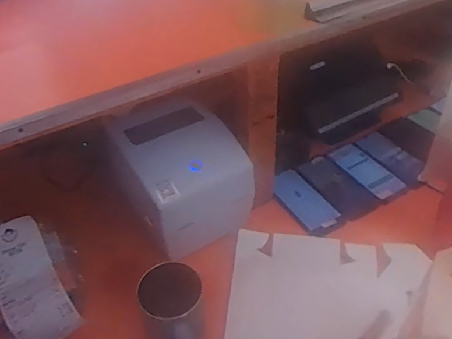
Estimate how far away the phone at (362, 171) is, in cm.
86.3
